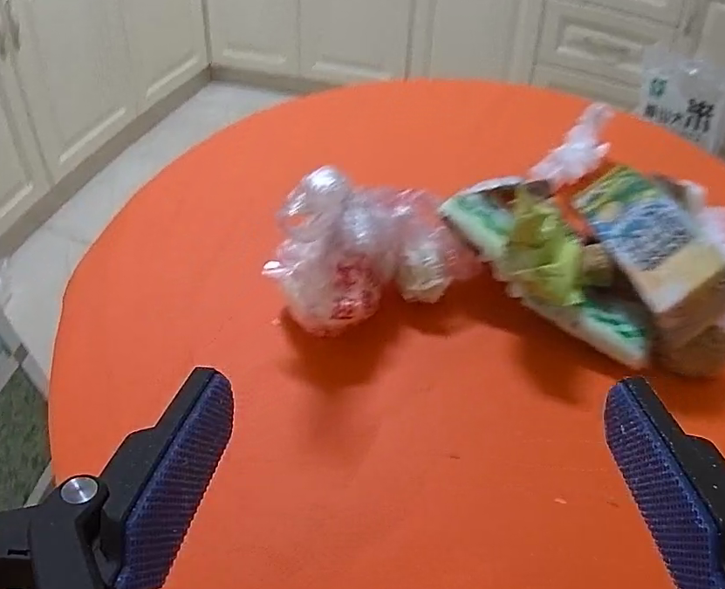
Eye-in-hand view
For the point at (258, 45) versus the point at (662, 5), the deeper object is the point at (258, 45).
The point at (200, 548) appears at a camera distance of 24.9 centimeters.
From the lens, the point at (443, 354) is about 32.8 centimeters away.
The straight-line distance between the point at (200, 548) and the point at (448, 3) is 179.3 centimeters.
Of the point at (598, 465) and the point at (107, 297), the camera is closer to the point at (598, 465).
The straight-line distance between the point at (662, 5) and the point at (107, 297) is 168.7 centimeters.
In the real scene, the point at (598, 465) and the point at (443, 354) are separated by 11.4 centimeters, point to point.
